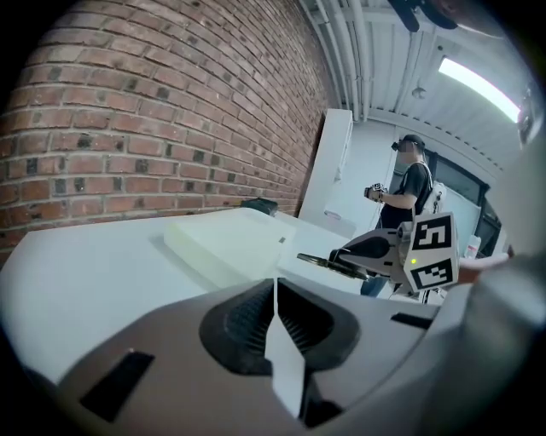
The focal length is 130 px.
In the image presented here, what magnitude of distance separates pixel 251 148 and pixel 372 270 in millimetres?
661

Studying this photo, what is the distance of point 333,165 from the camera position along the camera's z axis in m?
1.17

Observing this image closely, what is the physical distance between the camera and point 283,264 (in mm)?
318

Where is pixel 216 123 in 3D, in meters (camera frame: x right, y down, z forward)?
(-0.209, -0.355, 0.401)

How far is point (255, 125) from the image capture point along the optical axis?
550 millimetres

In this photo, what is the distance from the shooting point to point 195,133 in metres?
0.36

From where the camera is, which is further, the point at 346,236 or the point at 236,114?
the point at 346,236

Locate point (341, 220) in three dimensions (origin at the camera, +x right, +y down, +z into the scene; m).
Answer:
(0.716, 0.031, 1.213)

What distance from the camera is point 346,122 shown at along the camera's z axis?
101.2cm

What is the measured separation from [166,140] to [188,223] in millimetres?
295

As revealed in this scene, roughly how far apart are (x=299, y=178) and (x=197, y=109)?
3.379ft

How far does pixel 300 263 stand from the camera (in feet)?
1.11

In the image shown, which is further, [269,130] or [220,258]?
[269,130]

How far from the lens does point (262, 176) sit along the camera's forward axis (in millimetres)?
749

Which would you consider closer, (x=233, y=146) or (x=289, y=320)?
(x=289, y=320)

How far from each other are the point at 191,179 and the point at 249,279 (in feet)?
1.42

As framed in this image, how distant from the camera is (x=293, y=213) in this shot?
1419mm

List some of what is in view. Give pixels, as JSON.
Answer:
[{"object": "clip", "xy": [317, 261]}]
